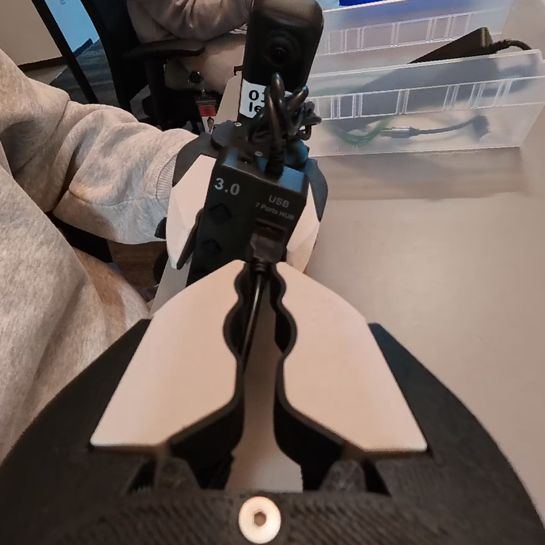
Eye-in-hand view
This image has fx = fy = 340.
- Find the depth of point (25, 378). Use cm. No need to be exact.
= 23
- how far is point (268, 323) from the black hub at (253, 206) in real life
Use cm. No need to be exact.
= 15
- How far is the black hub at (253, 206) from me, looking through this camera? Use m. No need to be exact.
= 0.16
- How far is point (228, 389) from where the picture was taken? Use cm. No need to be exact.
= 7
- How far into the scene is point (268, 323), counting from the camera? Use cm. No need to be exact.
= 29
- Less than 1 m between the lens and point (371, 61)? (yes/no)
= yes
